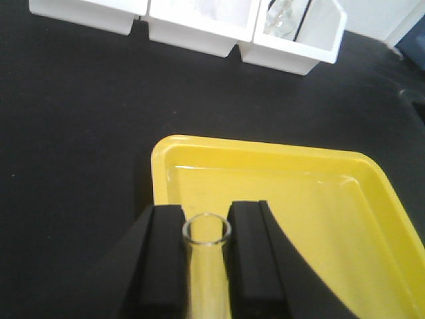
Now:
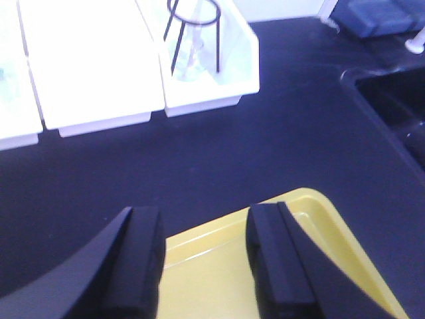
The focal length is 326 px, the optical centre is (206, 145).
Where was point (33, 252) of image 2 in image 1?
[104, 112]
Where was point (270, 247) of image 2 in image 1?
on the gripper
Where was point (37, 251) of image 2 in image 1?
[108, 112]
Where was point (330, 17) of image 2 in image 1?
[396, 46]
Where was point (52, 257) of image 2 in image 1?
[120, 122]
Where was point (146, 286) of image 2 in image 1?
on the gripper
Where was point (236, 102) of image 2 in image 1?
[306, 73]
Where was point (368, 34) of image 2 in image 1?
out of view
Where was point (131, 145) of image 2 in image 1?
[206, 69]
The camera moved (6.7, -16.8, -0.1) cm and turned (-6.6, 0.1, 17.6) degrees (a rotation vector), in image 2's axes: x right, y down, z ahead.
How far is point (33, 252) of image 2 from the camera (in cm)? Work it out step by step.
In image 1: (104, 112)
Lens distortion: small
Corrected for the turn = (104, 112) rotated by (6.6, -0.1, -17.6) degrees = (91, 107)
Disparity in y = 107 - 252 = -145 px
Pixels from centre = 107 - 145 = -38 px
Depth = (focal length * move down - pixels from centre * move ahead) / disparity = (326 * (-16.8) - (-38) * (-0.1)) / (-145) = (-5476.8 - 3.8) / (-145) = -5480.6 / (-145) = 37.8 cm
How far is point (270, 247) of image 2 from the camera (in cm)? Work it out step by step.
In image 1: it moves with the camera, so can't triangulate
Estimated depth ~ 9.2 cm
